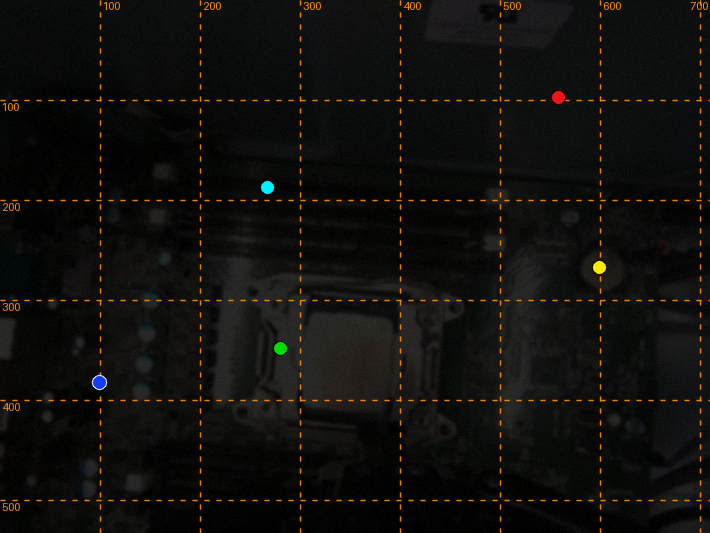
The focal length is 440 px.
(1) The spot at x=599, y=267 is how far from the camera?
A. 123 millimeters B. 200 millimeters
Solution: B
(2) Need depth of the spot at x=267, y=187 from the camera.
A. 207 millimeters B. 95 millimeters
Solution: A
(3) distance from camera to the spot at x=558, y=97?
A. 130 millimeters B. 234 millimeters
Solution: A
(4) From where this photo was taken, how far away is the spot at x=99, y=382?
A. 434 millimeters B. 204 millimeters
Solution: B
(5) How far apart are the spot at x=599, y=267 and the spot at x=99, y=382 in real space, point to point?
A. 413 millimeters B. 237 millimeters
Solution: B
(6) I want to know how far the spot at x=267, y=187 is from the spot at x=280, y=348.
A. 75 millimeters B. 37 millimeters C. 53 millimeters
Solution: A
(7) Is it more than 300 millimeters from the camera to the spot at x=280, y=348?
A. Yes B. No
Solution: B
